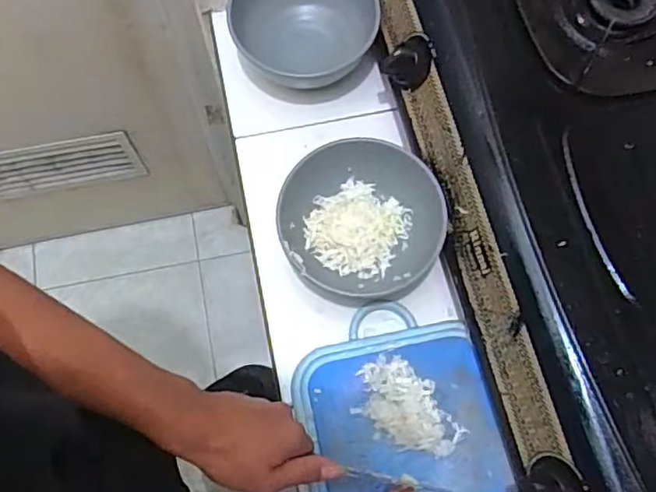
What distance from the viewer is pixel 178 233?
1.424 m

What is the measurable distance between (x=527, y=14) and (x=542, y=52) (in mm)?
41

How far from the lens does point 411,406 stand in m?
0.549

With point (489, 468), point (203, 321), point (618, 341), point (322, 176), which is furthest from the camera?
point (203, 321)

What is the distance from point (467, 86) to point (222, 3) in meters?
0.315

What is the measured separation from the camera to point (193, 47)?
869mm

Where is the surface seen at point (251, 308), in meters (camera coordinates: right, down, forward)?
(-0.181, 0.148, 1.411)

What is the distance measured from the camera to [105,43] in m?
0.860

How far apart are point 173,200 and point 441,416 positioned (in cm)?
91.4

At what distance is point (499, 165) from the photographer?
0.543 m

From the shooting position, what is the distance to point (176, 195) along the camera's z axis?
4.233 ft

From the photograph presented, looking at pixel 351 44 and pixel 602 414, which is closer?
pixel 602 414

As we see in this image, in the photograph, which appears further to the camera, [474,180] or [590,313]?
[474,180]

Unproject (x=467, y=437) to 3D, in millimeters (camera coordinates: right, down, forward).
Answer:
(129, 177, 551)

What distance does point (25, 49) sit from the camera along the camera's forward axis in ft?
2.809

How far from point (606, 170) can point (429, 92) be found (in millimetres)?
181

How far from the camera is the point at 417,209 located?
0.611 m

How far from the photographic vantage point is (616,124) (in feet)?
1.758

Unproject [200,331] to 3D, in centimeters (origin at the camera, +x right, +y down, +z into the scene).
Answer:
(-29.8, 20.0, 140.0)

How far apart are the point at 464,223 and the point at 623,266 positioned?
0.140 meters

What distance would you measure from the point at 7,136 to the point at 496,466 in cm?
91.5

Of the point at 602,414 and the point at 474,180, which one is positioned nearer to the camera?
the point at 602,414

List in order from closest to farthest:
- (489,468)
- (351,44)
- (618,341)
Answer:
(618,341) < (489,468) < (351,44)
